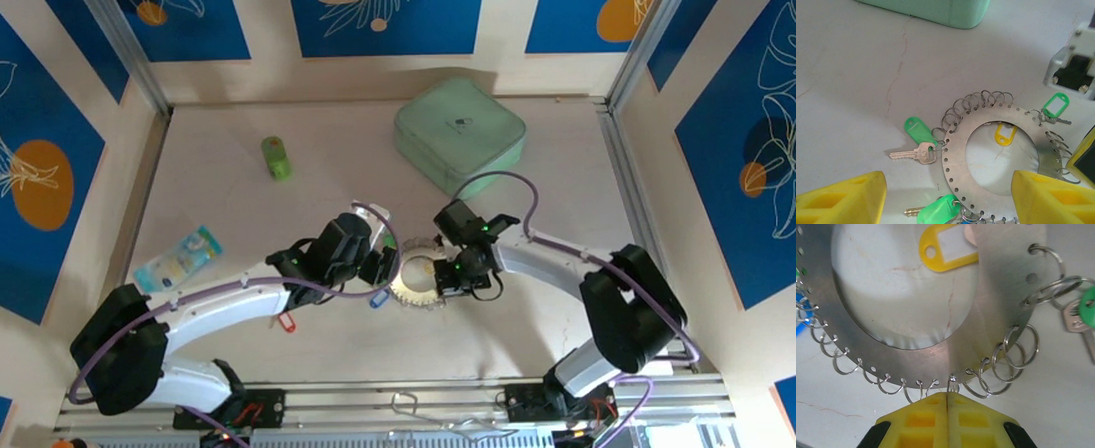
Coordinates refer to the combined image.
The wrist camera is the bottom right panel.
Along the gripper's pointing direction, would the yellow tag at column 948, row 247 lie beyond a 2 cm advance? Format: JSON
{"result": true}
